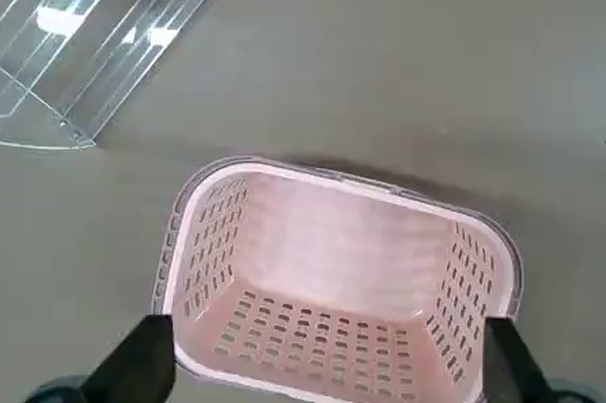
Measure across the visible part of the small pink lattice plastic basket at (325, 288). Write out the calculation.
Physical span ≈ 19.1 cm
Edges: (311, 400), (363, 179)
Apparent span = √((363 − 311)² + (400 − 179)²) = 227 px
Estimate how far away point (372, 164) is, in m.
0.61
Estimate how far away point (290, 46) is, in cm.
59.2
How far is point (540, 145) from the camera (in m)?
0.60
